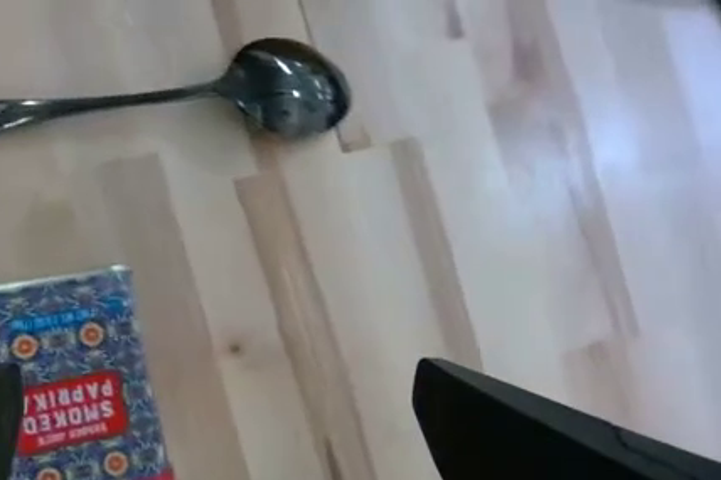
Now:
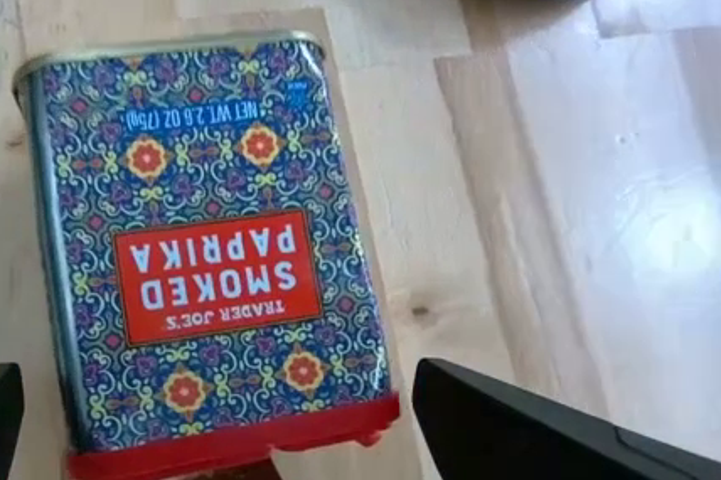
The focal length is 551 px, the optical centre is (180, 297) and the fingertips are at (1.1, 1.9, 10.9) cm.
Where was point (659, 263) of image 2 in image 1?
[386, 299]
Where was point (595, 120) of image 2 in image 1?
[340, 209]
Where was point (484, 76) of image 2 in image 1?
[267, 187]
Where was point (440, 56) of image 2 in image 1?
[238, 176]
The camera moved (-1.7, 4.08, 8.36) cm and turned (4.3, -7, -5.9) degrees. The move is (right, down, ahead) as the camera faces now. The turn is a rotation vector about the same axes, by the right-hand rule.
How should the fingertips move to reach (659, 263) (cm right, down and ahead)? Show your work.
Match in image 1: (386, 299)
Lens distortion: small
Corrected for the turn = (386, 299) rotated by (-4.3, 7, 5.9) degrees = (464, 368)
Parallax in x = 464 - 659 = -195 px
Pixels from centre = 464 - 180 = 284 px
Depth = (focal length * move right - pixels from centre * move ahead) / parallax = (551 * (-1.7) - 284 * 8.36) / (-195) = (-936.7 - 2374.24) / (-195) = -3310.94 / (-195) = 17.0 cm
Right of the camera: about 15.0 cm
Down from the camera: about -1.1 cm
From the fingertips = (right, down, depth) - fingertips = (15.0, -1.1, 17.0) - (1.1, 1.9, 10.9) = (13.9, -3.0, 6.1) cm
If I closed now, would that point be between the fingertips? no
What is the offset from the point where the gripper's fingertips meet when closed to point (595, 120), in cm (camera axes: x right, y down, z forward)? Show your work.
Match in image 1: (340, 209)
Lens distortion: small
Corrected for the turn = (340, 209) rotated by (-4.3, 7, 5.9) degrees = (421, 269)
Parallax in x = 421 - 595 = -174 px
Pixels from centre = 421 - 180 = 241 px
Depth = (focal length * move right - pixels from centre * move ahead) / parallax = (551 * (-1.7) - 241 * 8.36) / (-174) = (-936.7 - 2014.76) / (-174) = -2951.46 / (-174) = 17.0 cm
Right of the camera: about 13.0 cm
Down from the camera: about -5.6 cm
From the fingertips = (right, down, depth) - fingertips = (13.0, -5.6, 17.0) - (1.1, 1.9, 10.9) = (11.9, -7.5, 6.1) cm
If I closed now, would that point be between the fingertips? no
